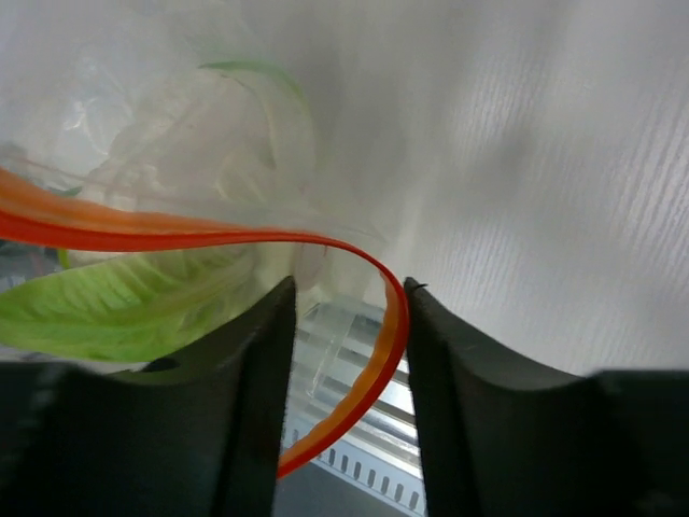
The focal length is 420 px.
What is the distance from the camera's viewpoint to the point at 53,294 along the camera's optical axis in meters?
0.133

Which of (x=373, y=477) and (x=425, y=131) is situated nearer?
(x=425, y=131)

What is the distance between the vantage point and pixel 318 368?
0.990 feet

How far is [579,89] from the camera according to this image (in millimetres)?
181

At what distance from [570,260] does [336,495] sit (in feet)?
0.870

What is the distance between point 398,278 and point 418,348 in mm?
154

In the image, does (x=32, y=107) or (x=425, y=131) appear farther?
(x=32, y=107)

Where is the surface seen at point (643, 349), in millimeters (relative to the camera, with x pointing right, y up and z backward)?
(144, -43, -204)

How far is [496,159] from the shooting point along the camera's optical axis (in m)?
0.205

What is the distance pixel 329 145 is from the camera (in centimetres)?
24.3

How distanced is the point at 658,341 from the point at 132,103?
13.84 inches

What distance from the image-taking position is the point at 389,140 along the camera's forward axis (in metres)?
0.227

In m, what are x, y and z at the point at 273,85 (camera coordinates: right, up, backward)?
(-0.044, 0.103, -0.246)

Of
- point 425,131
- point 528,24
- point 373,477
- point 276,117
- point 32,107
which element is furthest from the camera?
point 32,107

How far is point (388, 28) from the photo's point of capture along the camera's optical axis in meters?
0.208

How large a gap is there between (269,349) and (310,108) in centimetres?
17.9

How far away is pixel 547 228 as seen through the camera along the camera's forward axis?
0.205m
